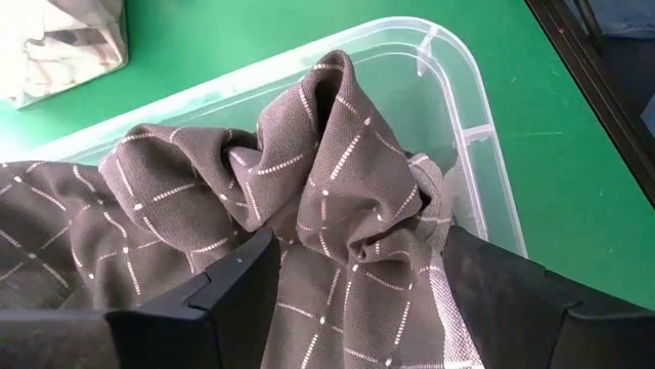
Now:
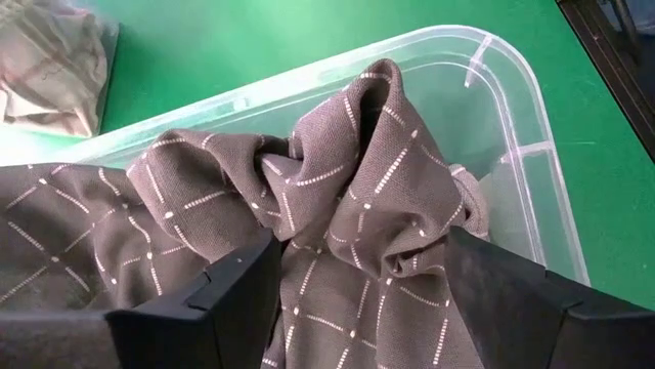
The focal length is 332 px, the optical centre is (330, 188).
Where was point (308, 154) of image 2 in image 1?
[267, 143]
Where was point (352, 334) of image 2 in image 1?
[322, 320]
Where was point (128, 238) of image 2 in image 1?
[104, 233]
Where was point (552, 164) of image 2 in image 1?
[494, 148]
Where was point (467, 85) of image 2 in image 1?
[420, 74]
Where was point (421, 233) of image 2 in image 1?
[378, 217]
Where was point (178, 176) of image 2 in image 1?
[147, 170]
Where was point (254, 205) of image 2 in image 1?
[222, 196]
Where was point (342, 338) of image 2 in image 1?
[311, 324]
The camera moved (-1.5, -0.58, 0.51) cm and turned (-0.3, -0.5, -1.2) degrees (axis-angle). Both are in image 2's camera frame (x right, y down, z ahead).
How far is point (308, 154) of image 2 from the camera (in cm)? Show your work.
In image 1: (267, 143)
Lens distortion: small
Corrected for the turn = (267, 143) rotated by (0.3, 0.5, 1.2) degrees = (271, 140)
Disparity in x = 271 - 308 = -37 px
Pixels from centre = 271 - 330 = -59 px
Depth = (focal length * move right - pixels from centre * move ahead) / disparity = (332 * (-1.5) - (-59) * 0.51) / (-37) = (-498 - (-30.09)) / (-37) = -467.91 / (-37) = 12.6 cm
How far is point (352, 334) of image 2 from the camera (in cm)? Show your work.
In image 1: (322, 320)
Lens distortion: small
Corrected for the turn = (322, 320) rotated by (0.3, 0.5, 1.2) degrees = (322, 318)
Disparity in x = 322 - 352 = -30 px
Pixels from centre = 322 - 330 = -8 px
Depth = (focal length * move right - pixels from centre * move ahead) / disparity = (332 * (-1.5) - (-8) * 0.51) / (-30) = (-498 - (-4.08)) / (-30) = -493.92 / (-30) = 16.5 cm
